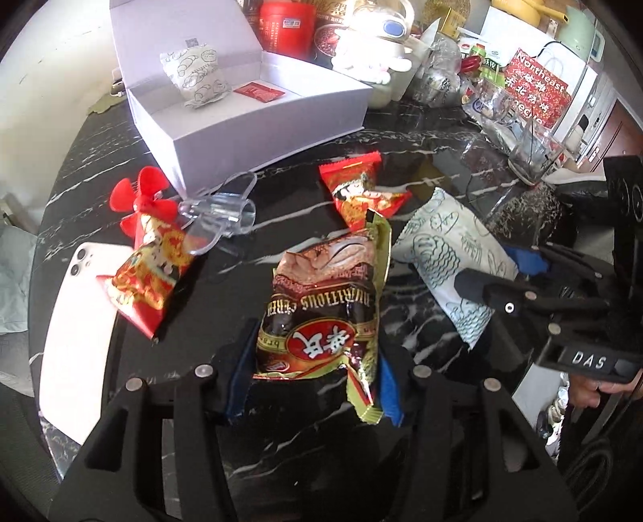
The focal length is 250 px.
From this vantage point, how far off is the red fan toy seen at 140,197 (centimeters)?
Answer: 13.9
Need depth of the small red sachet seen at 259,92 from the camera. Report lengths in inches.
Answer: 11.2
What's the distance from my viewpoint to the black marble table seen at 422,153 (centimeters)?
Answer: 26.9
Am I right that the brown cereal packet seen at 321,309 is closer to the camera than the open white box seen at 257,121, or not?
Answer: yes
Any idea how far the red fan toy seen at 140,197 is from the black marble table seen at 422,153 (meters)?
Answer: 0.301
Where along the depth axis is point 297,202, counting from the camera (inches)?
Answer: 7.5
